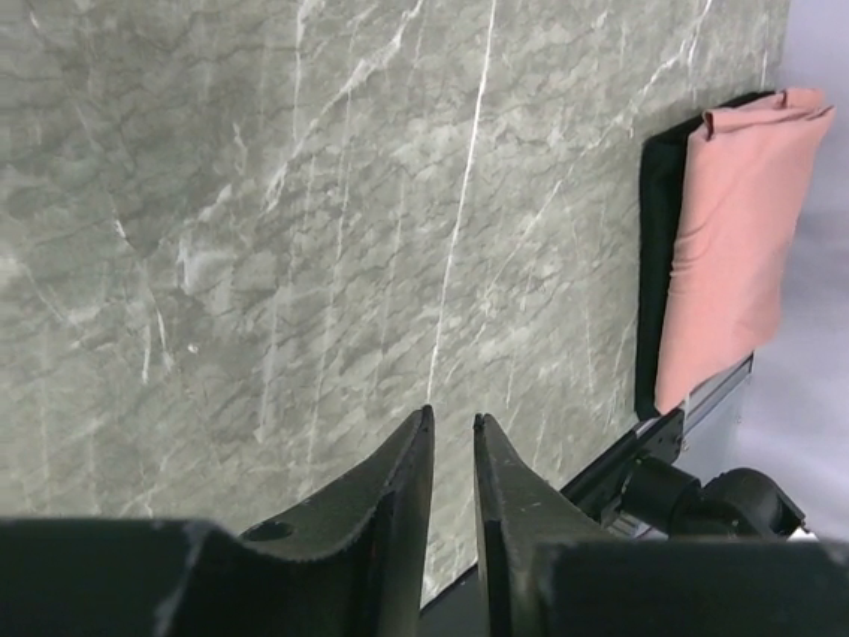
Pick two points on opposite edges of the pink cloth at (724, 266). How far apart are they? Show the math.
Actual size ≈ 25.5 cm
Opposite edges: (692, 389), (769, 98)
Apparent size = sqrt((769 - 692)^2 + (389 - 98)^2) = 301 px
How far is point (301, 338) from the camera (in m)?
0.282
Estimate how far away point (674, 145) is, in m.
0.435
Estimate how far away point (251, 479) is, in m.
0.287
